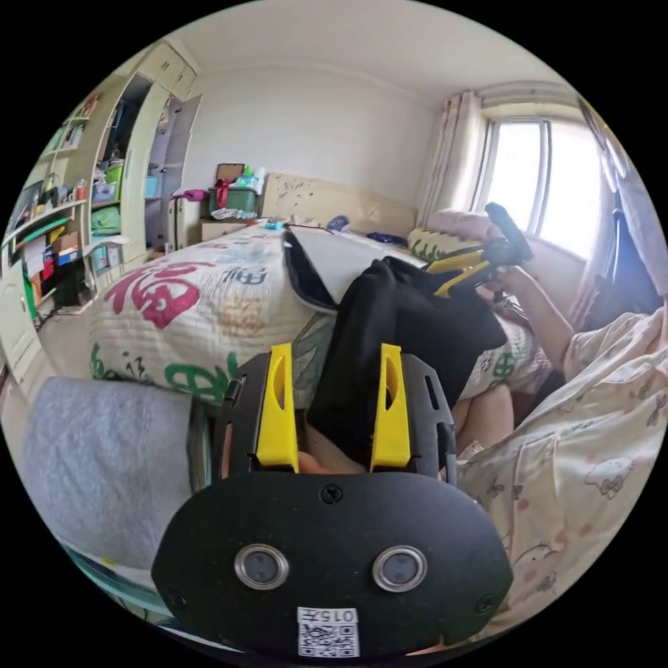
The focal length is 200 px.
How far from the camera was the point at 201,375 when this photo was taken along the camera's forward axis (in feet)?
1.411

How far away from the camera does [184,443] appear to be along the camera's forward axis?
379mm

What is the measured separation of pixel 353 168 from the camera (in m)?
3.300

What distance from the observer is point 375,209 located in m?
3.894

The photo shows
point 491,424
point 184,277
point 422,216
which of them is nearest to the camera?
point 184,277

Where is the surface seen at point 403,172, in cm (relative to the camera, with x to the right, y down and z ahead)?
(152.8, -397.4, 343.7)

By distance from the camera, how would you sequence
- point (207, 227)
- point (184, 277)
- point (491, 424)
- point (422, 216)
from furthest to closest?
1. point (422, 216)
2. point (207, 227)
3. point (491, 424)
4. point (184, 277)

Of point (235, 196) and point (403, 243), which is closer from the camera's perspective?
point (235, 196)

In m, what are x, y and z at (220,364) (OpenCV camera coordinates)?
(-0.293, 0.058, 0.433)

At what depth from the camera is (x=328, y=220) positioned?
3843 mm

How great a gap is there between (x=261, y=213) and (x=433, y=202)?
12.174ft

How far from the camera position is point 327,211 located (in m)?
3.739

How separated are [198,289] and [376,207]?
15.393ft

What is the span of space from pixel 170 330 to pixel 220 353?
15.7 centimetres

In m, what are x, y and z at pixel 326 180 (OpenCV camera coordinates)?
(-0.255, -3.455, 3.385)

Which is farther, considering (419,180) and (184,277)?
(419,180)

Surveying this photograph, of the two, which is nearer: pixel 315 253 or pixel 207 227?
pixel 315 253

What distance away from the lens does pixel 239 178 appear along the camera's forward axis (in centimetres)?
272.7

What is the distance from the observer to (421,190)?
3.617 meters

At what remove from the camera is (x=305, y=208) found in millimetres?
3620

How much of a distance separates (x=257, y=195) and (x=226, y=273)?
4.067 metres

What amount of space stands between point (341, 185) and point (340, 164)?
50.0 cm

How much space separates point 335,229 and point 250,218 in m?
1.743
